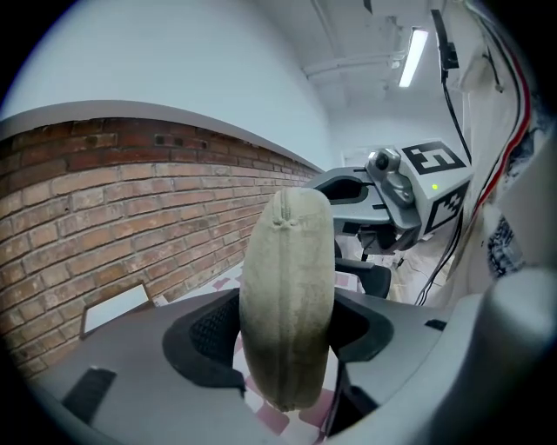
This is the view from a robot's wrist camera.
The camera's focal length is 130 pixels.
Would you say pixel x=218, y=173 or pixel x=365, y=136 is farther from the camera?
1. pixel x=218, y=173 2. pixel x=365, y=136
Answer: 2. pixel x=365, y=136
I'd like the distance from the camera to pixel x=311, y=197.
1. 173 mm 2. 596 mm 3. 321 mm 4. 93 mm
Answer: 4. 93 mm
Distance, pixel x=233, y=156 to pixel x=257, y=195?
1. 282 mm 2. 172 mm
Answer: 1. 282 mm
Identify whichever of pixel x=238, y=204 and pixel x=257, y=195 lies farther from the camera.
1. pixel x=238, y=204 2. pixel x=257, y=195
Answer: 2. pixel x=257, y=195
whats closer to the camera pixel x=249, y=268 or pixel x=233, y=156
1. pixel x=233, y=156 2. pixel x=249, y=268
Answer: 2. pixel x=249, y=268
